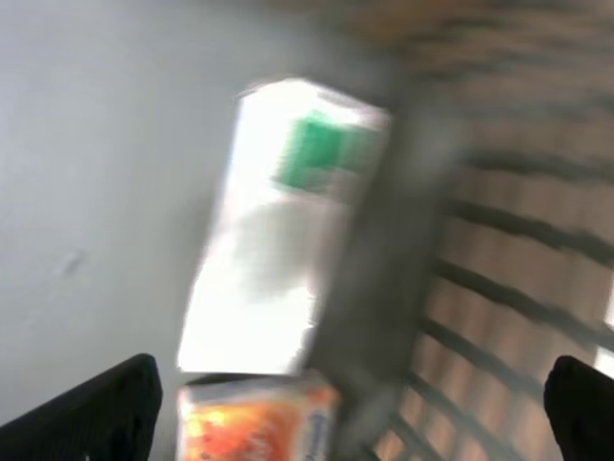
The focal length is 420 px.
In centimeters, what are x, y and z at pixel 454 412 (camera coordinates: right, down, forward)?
(7.9, 9.7, 21.4)

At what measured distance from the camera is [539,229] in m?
0.183

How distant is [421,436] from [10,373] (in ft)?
0.655

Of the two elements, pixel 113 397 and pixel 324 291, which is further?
pixel 324 291

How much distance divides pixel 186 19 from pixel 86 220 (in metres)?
0.087

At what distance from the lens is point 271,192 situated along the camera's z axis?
7.59 inches

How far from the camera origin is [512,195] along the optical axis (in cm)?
19.6

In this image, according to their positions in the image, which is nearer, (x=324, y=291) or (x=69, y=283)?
(x=69, y=283)

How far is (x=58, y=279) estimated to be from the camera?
0.174 m

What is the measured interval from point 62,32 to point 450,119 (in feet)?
0.570

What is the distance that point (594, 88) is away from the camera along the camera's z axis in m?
0.149

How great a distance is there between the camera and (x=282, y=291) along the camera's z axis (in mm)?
206

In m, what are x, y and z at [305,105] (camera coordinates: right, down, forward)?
(0.000, -0.057, 0.189)

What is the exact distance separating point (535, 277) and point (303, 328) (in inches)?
4.58

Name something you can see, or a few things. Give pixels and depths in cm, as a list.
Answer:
- orange printed packet (257, 416): 19.3 cm

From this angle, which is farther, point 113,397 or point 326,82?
point 326,82

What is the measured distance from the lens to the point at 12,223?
0.163 metres

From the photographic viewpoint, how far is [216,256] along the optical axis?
193mm
